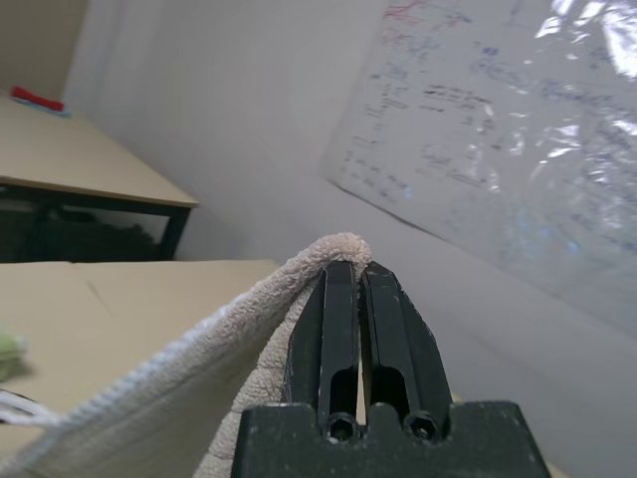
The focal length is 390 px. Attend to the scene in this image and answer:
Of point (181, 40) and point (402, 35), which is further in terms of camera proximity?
point (181, 40)

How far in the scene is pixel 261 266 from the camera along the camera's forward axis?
1.21m

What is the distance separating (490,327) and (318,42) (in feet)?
3.78

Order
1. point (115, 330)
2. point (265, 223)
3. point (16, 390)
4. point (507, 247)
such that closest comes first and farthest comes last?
point (16, 390), point (115, 330), point (507, 247), point (265, 223)

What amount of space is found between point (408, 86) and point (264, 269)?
0.76 metres

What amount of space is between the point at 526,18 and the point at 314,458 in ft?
4.53

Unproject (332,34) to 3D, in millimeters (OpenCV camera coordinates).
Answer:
(70, -757, 1408)

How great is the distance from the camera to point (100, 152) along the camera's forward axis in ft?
5.25

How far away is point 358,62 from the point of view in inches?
53.34

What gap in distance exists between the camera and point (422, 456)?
0.200 feet

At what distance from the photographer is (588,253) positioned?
1009 millimetres

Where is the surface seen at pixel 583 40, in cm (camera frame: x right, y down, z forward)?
(72.4, -54.2, 103.1)

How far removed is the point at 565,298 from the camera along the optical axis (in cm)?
103.3

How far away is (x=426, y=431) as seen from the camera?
7.0 cm

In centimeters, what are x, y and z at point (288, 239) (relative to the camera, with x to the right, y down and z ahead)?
(-9.8, -0.9, 149.7)

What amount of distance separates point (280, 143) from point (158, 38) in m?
0.97

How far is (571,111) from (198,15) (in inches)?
62.06

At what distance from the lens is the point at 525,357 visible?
42.41 inches

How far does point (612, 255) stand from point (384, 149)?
703 millimetres

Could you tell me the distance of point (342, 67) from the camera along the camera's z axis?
4.549ft

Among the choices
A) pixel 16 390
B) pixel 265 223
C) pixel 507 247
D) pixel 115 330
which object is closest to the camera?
pixel 16 390

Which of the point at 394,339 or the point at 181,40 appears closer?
the point at 394,339

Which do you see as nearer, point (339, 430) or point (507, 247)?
point (339, 430)
